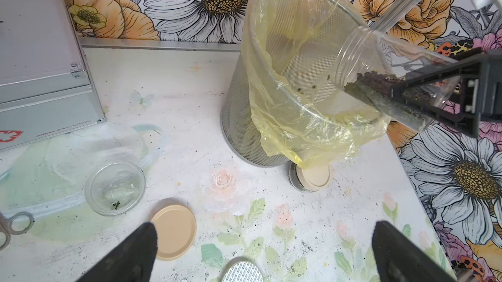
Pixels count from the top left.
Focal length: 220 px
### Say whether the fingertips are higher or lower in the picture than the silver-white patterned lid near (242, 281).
higher

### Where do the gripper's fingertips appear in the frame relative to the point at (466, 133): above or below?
below

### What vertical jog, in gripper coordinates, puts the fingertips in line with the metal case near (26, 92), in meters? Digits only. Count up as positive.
-0.023

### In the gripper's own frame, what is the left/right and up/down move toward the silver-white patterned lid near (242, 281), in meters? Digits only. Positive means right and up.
(-0.044, -0.343)

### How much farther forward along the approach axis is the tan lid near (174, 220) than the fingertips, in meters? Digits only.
0.203

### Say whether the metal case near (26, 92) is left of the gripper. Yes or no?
yes

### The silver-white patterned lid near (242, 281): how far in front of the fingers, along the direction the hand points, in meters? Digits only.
0.162

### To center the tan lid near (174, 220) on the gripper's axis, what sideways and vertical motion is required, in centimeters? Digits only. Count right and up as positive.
(-16.3, -24.8)

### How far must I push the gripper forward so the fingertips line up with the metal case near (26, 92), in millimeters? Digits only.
204

